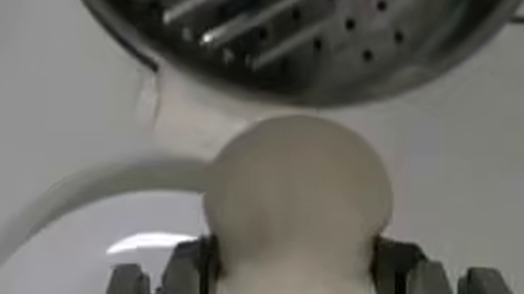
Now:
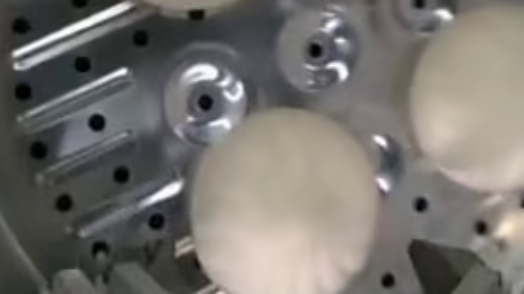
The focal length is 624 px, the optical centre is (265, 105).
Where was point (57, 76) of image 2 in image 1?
out of view
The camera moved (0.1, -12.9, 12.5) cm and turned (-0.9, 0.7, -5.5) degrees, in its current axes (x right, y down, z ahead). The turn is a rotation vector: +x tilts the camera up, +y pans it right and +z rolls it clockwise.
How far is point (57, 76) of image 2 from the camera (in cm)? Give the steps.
Same point in image 1: out of view, so can't triangulate
Estimated depth ≈ 24.3 cm
